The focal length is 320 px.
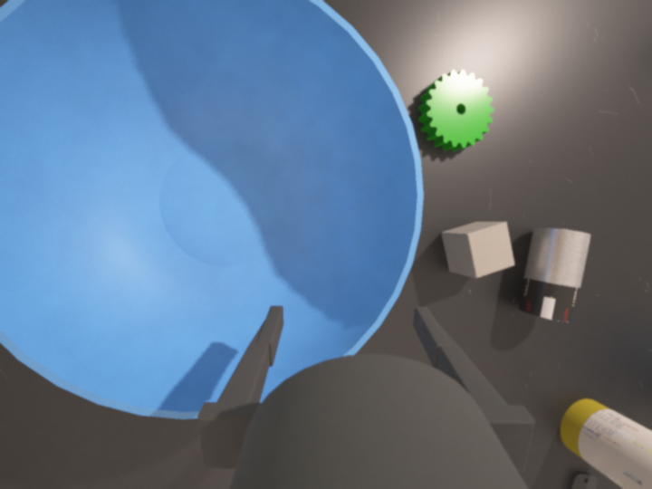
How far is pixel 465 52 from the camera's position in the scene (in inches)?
8.58

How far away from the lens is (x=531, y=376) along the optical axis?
24.9cm

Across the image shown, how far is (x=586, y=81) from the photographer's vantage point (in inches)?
9.46

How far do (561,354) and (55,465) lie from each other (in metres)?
0.354

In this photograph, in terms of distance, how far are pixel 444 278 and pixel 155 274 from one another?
0.187 metres

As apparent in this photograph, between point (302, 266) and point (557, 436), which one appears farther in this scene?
point (557, 436)

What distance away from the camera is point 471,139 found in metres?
0.211

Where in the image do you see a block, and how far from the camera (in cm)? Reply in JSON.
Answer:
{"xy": [478, 248], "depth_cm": 19.8}

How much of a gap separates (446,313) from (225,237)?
163 millimetres

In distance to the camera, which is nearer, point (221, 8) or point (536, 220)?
point (221, 8)

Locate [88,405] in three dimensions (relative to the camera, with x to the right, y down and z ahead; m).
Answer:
(-0.138, 0.093, 0.184)

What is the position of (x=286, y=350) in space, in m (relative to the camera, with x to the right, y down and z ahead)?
(-0.020, 0.055, 0.163)

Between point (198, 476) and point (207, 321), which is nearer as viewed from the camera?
point (207, 321)

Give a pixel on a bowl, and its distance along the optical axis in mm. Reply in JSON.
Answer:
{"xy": [195, 193], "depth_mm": 184}

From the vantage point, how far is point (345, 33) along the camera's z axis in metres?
0.135

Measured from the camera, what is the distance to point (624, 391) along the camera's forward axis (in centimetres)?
27.1

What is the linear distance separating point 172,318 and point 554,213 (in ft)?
0.903

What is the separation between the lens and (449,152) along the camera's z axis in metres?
0.221

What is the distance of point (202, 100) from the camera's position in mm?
174

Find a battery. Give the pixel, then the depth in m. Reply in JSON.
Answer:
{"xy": [554, 273], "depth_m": 0.212}

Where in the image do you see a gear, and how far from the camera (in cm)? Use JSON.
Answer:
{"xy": [445, 115], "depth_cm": 20.6}
